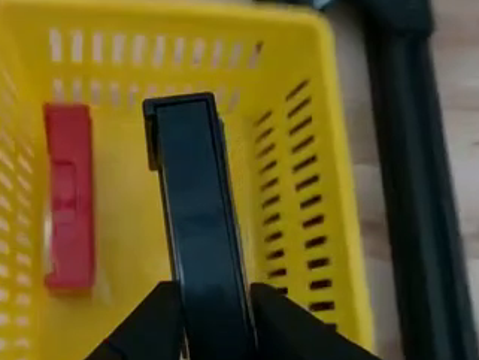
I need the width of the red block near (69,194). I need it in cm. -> Close to 1.3 cm.
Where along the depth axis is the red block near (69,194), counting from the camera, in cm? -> About 15.5 cm from the camera.
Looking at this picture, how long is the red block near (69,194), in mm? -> 61 mm.
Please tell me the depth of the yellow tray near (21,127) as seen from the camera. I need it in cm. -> It's roughly 16.7 cm from the lens.
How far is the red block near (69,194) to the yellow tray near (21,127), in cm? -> Roughly 3.3 cm in a straight line.
